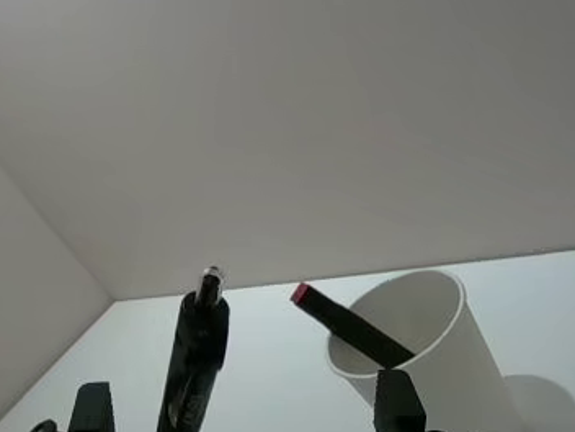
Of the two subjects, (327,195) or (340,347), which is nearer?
(340,347)

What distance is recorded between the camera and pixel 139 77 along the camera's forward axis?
0.66 m

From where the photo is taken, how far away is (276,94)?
1.909 feet

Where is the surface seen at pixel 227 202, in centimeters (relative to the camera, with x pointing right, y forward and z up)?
(-6.8, 72.1, 1.6)

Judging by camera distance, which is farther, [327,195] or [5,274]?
[5,274]

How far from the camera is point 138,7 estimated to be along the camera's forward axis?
0.60 meters

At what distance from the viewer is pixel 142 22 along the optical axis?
60.7 cm

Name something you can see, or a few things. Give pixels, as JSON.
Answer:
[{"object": "white pen holder", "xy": [428, 337]}]

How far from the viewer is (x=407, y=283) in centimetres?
40.5

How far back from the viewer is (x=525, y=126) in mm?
480

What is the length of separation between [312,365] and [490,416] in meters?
0.25

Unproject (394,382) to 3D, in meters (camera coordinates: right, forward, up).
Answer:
(0.027, 0.168, -0.042)

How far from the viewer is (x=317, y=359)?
23.84 inches

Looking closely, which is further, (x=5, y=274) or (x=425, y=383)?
(x=5, y=274)

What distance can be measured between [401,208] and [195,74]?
23.3 centimetres

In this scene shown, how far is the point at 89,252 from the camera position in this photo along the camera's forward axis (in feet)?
3.24

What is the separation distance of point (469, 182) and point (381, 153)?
7.7cm

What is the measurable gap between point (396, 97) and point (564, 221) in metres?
0.16
